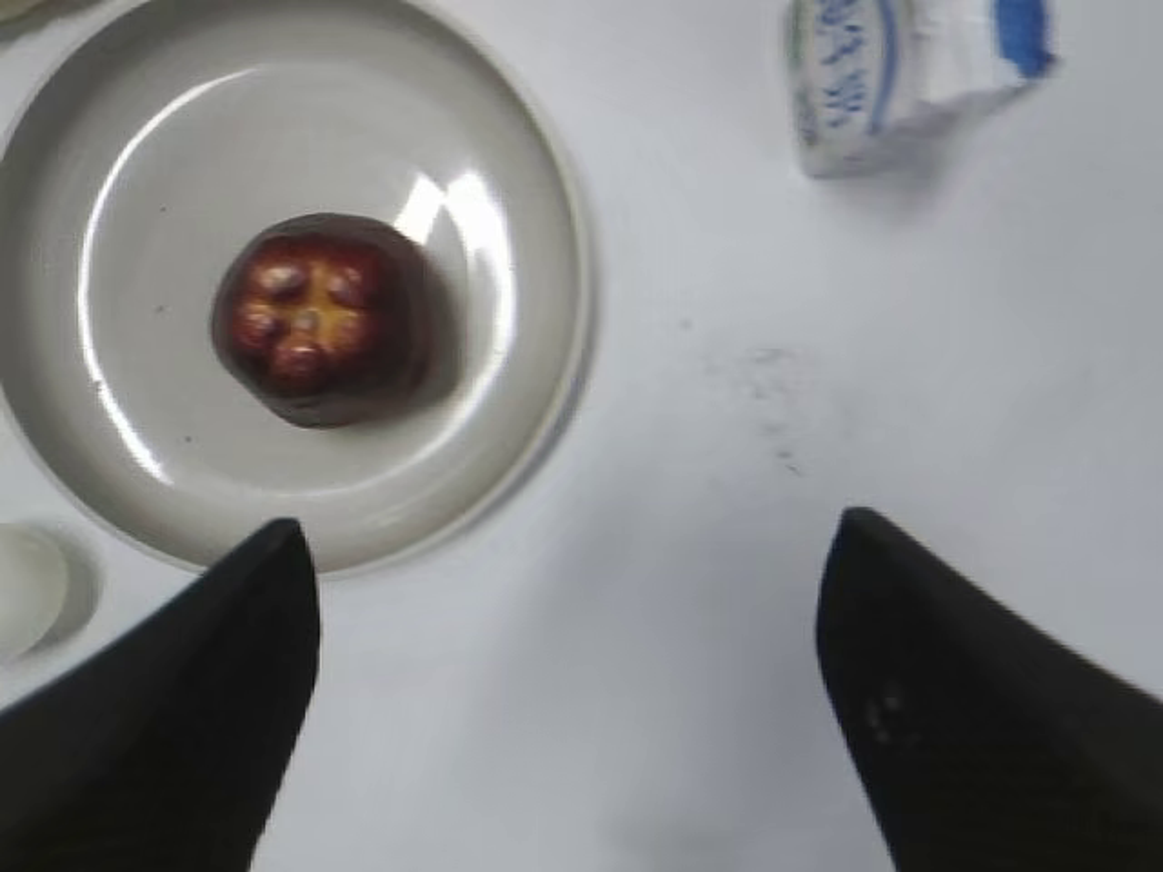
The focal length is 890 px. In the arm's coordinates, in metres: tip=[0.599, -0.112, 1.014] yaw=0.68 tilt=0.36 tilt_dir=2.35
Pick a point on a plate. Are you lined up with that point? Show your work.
Plate: pixel (529, 164)
Spot straight below the gripper: (585, 445)
Offset right in the image ≈ -0.017 m
Offset up in the image ≈ 0.090 m
Image right, in the arm's axes = (cos(yaw), sin(yaw)) = (cos(0.68), sin(0.68)) = (0.778, 0.629)
Image up, in the arm's axes = (-sin(yaw), cos(yaw)) = (-0.629, 0.778)
Move = offset right * image right + offset up * image up = -0.017 * (0.778, 0.629) + 0.090 * (-0.629, 0.778) = (-0.070, 0.059) m
Target = tip + move = (0.599, -0.112) + (-0.070, 0.059) = (0.529, -0.053) m
Distance to move = sqrt((-0.070)^2 + 0.059^2) = 0.092 m
Lined up (within 0.02 m)? 0.092 >= 0.02, so no
